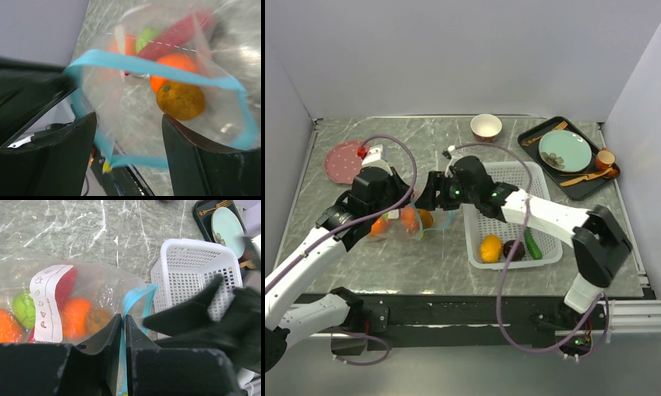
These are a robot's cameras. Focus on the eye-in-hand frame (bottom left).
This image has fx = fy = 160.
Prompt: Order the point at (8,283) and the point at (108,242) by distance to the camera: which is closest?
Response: The point at (8,283), I think.

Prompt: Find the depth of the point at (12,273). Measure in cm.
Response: The point at (12,273) sits about 29.0 cm away.

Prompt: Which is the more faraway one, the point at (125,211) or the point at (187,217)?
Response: The point at (187,217) sits farther back.

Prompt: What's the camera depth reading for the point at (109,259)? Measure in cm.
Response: The camera is 38.1 cm from the point at (109,259).

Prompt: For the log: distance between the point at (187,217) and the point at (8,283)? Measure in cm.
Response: Just about 53.2 cm.

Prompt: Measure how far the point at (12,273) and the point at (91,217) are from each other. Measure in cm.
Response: It comes to 21.0 cm.

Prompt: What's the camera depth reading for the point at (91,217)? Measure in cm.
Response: Approximately 37.4 cm.

